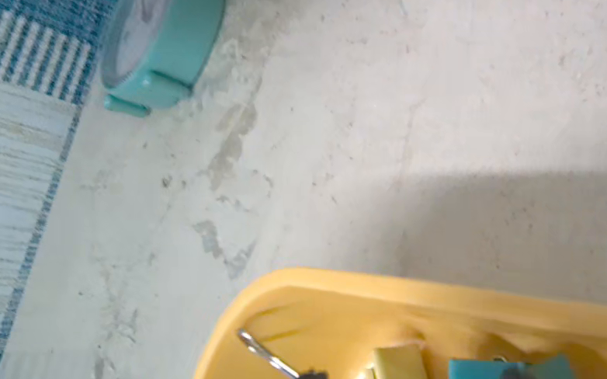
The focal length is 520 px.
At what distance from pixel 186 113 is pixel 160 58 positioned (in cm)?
4.2

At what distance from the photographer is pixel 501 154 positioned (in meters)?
0.19

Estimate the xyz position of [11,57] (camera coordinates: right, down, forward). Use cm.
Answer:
(-31.0, -14.1, 63.9)

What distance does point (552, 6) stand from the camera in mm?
185

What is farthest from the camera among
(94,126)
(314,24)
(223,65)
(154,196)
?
(94,126)

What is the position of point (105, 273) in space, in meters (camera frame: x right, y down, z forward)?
(-0.146, 0.056, 0.460)

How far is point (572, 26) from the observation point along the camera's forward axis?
176 millimetres

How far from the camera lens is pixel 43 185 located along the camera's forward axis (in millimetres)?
668

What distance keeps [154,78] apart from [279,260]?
18.5 centimetres

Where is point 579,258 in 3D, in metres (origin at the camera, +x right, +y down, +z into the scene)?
(0.091, 0.021, 0.162)

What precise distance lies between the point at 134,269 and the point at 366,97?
0.24m

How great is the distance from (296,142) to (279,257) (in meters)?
0.06

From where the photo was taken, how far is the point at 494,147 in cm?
19.6

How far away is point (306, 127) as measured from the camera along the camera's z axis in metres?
0.29

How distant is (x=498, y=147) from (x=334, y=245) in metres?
0.10

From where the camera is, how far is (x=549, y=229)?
6.78 inches

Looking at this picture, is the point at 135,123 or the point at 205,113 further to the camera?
the point at 135,123

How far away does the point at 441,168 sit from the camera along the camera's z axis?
0.21 m

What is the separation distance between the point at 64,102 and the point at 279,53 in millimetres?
421

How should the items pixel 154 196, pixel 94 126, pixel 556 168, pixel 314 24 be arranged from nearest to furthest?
pixel 556 168 → pixel 314 24 → pixel 154 196 → pixel 94 126

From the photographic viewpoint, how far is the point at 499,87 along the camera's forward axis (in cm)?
19.8

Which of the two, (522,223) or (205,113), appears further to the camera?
(205,113)

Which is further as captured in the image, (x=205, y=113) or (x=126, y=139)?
(x=126, y=139)
